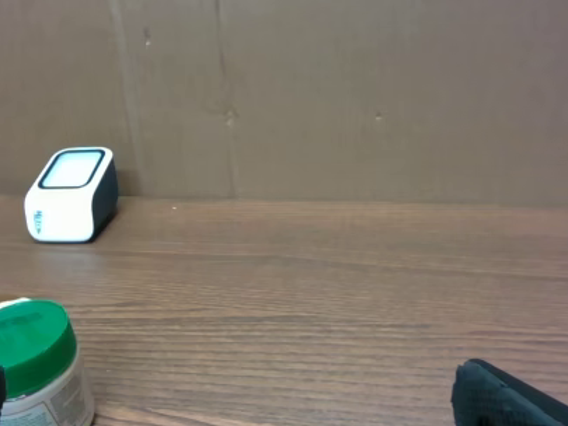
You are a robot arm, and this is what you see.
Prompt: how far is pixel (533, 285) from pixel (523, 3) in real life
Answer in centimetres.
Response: 29.7

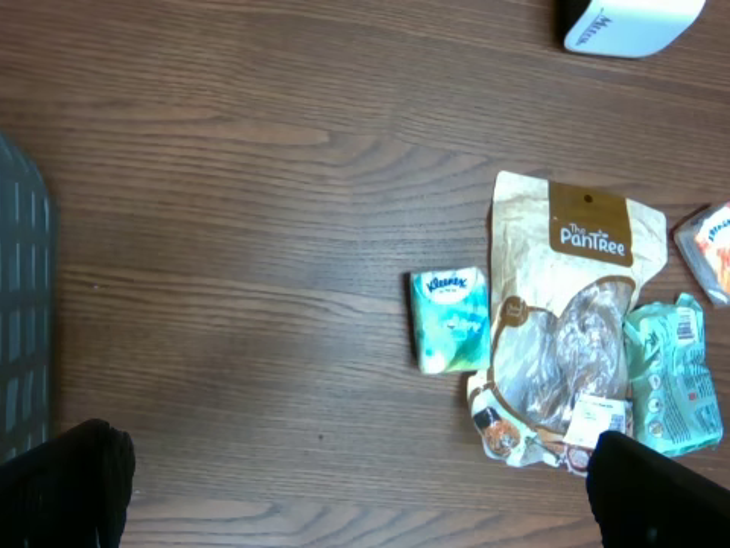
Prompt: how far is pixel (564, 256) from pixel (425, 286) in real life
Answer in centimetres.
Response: 11.2

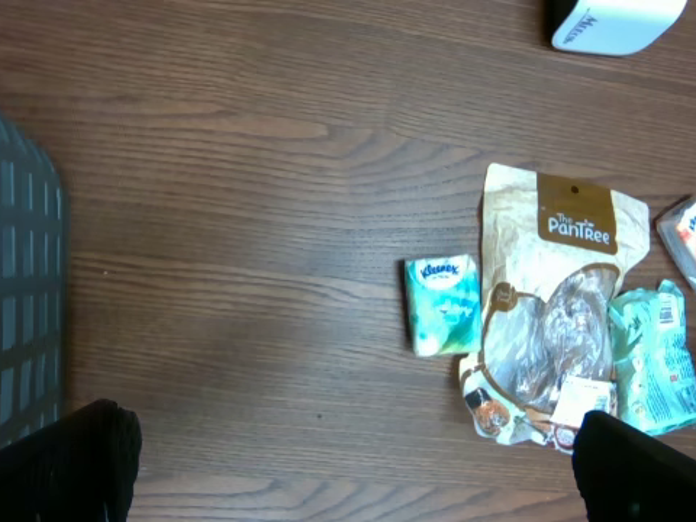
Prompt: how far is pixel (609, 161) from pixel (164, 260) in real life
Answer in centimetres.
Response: 38.9

